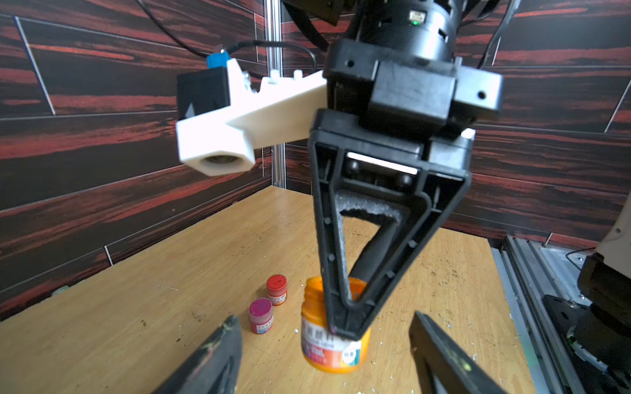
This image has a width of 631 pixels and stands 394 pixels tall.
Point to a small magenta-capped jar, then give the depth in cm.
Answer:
(261,315), 30.6 cm

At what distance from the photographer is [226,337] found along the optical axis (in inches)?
3.11

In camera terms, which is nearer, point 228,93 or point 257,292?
point 228,93

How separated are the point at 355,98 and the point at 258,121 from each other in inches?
2.04

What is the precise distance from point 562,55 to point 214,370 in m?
0.694

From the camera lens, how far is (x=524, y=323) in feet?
1.210

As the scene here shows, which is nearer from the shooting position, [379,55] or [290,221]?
[379,55]

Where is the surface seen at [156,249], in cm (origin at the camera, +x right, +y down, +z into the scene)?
(-35.5, 9.9, 47.0)

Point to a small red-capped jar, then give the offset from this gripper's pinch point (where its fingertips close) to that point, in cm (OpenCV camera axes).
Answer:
(277,289), offset (-7.3, 8.4, 25.5)

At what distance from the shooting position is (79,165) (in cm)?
35.7

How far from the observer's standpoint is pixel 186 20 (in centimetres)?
44.9

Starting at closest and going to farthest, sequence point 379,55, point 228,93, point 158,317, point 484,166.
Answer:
point 379,55, point 228,93, point 158,317, point 484,166

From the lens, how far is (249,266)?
0.439 m

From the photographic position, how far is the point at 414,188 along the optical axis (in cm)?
8.7

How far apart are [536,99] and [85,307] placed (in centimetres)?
90.3

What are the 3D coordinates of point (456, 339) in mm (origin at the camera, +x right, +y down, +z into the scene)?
(197, 195, 327)

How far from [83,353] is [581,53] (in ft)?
3.048

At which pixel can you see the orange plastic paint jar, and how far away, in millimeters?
(337, 351), 97 millimeters

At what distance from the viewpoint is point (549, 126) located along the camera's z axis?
472 millimetres

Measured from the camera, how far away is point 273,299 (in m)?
0.355
